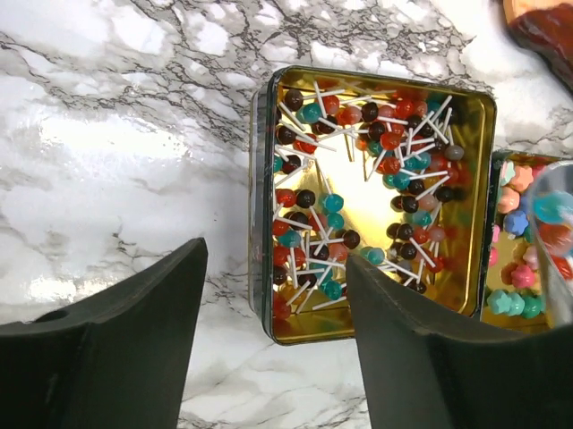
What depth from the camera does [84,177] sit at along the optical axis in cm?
22.0

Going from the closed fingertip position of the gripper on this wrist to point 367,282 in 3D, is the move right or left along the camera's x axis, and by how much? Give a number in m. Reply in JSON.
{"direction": "right", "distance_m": 0.031}

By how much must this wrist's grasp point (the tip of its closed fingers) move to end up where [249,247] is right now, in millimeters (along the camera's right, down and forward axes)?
(-23, 2, 110)

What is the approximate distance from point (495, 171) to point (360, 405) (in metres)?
0.229

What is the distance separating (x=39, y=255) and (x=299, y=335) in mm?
172

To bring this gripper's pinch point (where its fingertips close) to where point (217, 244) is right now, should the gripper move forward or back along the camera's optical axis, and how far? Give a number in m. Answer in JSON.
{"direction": "forward", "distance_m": 0.103}

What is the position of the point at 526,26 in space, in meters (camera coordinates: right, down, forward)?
(0.203, -0.165, 0.296)

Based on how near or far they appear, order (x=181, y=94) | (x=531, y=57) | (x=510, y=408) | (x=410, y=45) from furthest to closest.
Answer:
(x=531, y=57) → (x=410, y=45) → (x=181, y=94) → (x=510, y=408)

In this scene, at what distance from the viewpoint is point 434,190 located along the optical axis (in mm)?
288

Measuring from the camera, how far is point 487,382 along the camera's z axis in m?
0.049

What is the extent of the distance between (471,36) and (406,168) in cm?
13.9

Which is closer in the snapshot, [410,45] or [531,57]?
[410,45]

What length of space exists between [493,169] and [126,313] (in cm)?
27.3

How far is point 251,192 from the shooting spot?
25.4 cm

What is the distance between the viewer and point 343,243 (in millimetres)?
273

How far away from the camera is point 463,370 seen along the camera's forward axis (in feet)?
0.165

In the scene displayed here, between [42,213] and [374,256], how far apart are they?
0.762ft

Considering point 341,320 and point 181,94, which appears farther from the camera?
point 341,320

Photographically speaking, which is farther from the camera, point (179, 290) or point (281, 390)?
point (281, 390)

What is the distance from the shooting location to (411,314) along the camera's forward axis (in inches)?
3.25

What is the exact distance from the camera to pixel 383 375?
0.305 feet

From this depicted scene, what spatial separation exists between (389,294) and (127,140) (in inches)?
7.78

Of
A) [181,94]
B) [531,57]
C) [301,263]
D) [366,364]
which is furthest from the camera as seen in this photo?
[531,57]

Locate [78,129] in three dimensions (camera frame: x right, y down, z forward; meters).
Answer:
(-0.130, -0.056, 0.215)

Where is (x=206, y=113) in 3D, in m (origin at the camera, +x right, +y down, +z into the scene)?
(-0.056, -0.072, 0.238)

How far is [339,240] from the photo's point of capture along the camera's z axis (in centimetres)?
27.0

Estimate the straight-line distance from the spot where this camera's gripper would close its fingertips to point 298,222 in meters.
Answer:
0.106
